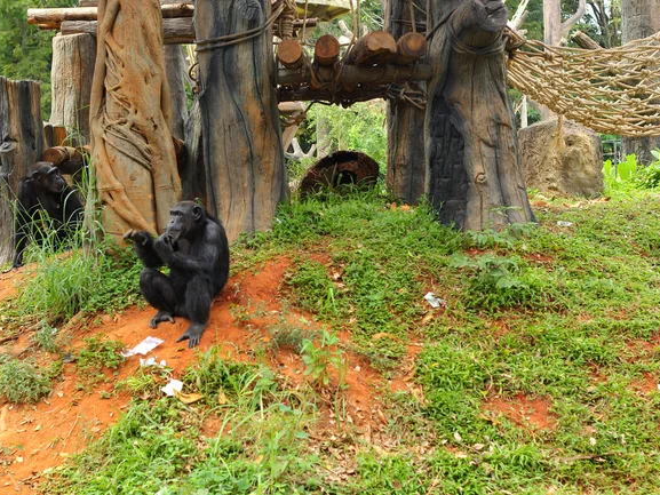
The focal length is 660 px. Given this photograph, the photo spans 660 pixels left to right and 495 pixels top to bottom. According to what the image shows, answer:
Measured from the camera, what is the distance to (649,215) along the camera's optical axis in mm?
6835

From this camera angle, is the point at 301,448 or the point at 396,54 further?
the point at 396,54

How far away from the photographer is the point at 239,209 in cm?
546

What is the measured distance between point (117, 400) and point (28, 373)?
0.64 meters

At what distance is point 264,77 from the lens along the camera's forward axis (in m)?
5.45

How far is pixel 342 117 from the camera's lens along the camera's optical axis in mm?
13346

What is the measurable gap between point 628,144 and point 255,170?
9.52m

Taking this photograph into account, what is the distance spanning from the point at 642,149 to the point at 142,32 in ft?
33.5

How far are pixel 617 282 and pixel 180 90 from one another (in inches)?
212

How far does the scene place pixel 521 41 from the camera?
5.99 metres

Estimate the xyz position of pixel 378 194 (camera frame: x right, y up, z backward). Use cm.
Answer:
(51, 56, -694)

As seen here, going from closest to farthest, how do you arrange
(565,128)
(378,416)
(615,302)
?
(378,416)
(615,302)
(565,128)

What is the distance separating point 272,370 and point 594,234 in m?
3.65

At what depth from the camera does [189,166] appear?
19.9ft

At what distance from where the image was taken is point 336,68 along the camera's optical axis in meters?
5.46

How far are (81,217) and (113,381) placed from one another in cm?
341

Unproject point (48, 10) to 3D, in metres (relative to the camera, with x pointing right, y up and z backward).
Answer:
(-3.17, 2.67, -7.37)

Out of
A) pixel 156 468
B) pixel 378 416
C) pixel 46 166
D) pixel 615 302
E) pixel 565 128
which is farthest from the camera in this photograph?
pixel 565 128

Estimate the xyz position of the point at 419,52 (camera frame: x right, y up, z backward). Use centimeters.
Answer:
(73, 160, -538)

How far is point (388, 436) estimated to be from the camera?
11.7ft

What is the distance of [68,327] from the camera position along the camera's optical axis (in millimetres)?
4459

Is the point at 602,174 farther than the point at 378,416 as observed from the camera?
Yes
